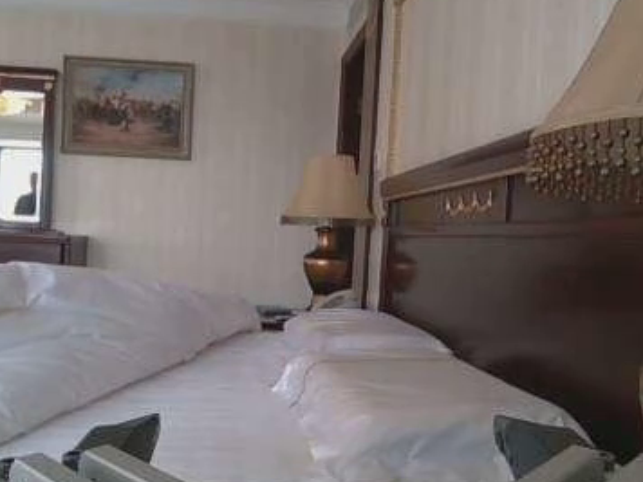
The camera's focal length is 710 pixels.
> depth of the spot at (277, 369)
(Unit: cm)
189.4
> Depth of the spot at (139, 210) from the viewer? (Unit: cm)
434.3
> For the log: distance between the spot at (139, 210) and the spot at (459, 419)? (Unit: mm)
3569
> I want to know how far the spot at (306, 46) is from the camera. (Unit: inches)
176.2
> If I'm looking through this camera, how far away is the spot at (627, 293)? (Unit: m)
1.130
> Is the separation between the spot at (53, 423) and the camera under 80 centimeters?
no
